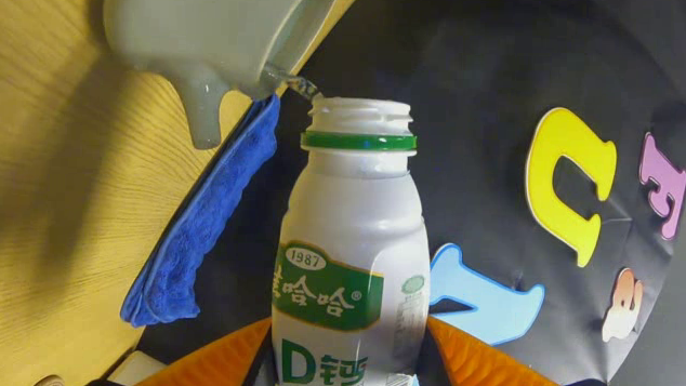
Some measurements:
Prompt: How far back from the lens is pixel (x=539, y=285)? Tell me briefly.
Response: The depth of pixel (x=539, y=285) is 498mm.

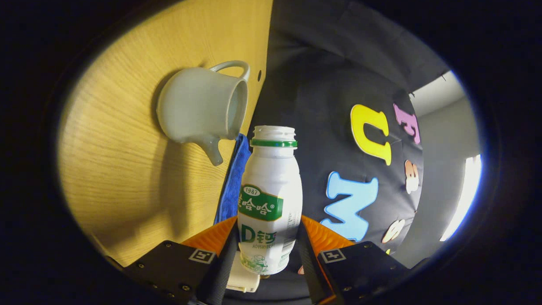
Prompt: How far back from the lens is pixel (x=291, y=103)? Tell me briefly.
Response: The depth of pixel (x=291, y=103) is 505mm.

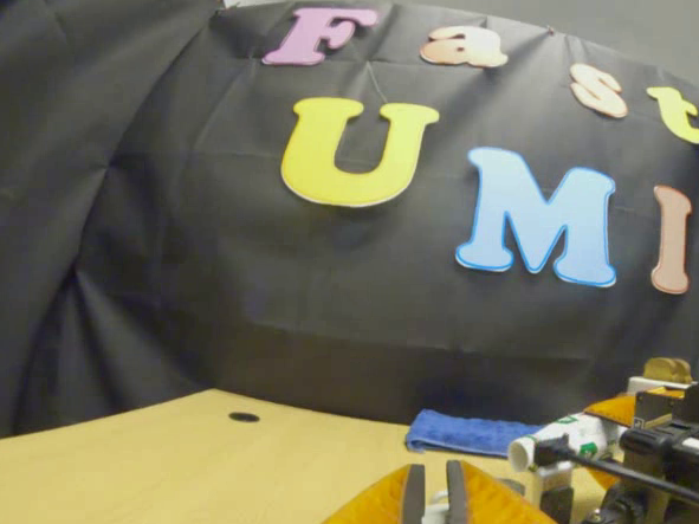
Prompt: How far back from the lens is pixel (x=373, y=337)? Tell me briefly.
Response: The depth of pixel (x=373, y=337) is 736mm.

